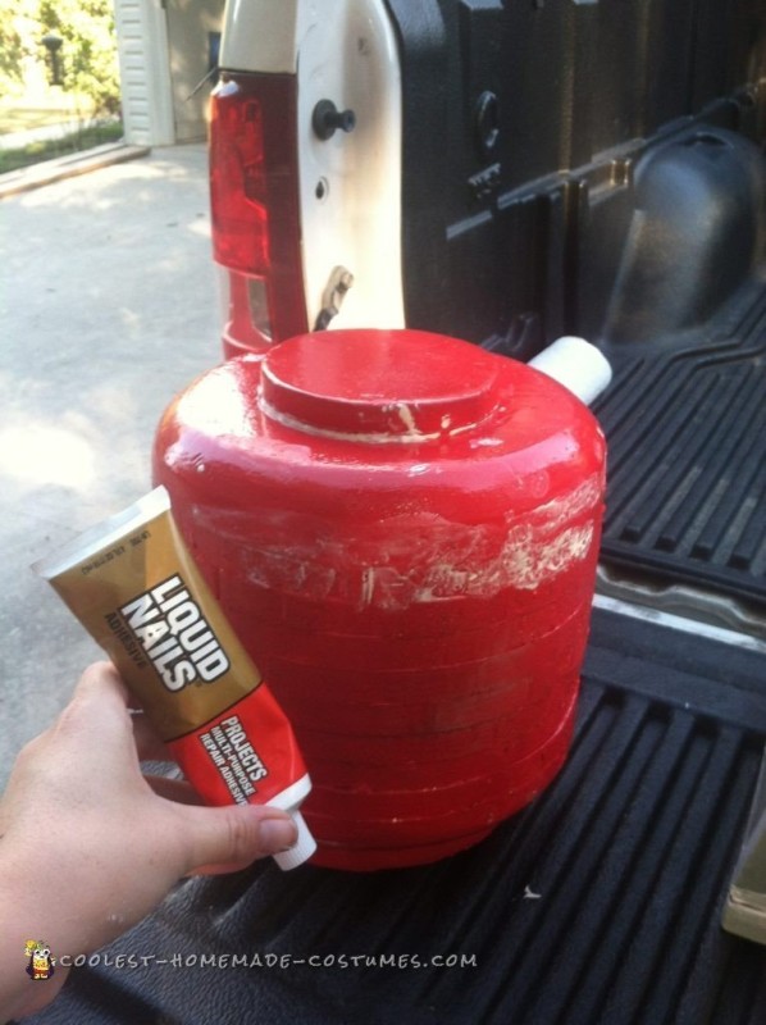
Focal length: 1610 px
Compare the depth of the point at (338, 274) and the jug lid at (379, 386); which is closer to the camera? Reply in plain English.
The jug lid at (379, 386) is closer.

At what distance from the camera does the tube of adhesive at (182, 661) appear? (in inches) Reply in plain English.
Estimated at 31.8 inches.

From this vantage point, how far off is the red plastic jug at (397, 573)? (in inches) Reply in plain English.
33.8 inches from the camera.

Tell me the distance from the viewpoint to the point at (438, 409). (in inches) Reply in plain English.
34.6 inches, roughly.

